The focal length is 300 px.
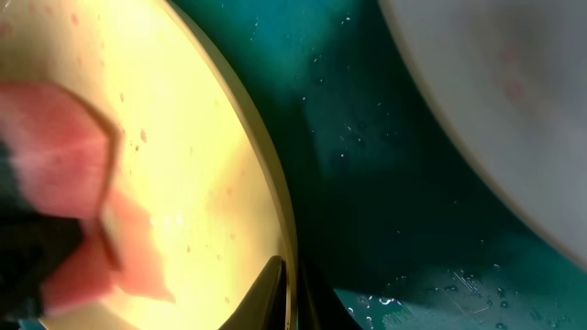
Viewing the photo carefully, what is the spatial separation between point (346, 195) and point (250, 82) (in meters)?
0.043

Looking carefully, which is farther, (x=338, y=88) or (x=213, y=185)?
(x=213, y=185)

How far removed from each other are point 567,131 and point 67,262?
175 millimetres

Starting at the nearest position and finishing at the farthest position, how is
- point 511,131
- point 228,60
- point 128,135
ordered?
1. point 511,131
2. point 228,60
3. point 128,135

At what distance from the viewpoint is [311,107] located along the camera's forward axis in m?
0.082

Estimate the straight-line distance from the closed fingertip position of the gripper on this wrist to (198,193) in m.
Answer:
0.041

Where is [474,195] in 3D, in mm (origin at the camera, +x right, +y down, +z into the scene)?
(45, 8, 72)

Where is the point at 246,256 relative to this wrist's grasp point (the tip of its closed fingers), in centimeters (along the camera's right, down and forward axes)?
(-1.5, -0.3, 0.7)

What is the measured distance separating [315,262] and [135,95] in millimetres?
82

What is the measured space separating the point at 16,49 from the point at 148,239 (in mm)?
96

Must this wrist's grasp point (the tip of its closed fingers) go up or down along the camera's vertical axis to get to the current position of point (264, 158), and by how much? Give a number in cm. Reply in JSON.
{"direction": "up", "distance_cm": 3.7}

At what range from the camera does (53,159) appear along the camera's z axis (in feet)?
0.368

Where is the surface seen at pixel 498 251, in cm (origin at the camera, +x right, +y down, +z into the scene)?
(5.2, 2.2, 7.4)

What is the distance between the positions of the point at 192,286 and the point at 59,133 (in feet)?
0.255

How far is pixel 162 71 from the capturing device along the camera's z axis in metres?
0.094

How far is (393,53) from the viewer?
70 millimetres

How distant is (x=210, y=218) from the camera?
0.104 meters

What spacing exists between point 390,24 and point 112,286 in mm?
160

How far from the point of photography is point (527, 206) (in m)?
0.068

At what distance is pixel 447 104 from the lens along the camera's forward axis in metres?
0.068

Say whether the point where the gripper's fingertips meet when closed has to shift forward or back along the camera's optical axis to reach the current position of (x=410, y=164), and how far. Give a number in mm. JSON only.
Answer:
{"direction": "back", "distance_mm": 19}

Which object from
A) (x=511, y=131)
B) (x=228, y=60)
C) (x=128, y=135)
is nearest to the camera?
(x=511, y=131)

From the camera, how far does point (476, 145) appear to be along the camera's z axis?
0.069m

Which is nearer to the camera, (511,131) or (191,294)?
(511,131)

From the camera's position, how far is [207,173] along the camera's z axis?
99 millimetres

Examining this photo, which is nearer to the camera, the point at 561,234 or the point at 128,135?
the point at 561,234

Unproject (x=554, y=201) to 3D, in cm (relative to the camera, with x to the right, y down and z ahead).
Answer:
(5.8, 0.8, 6.5)
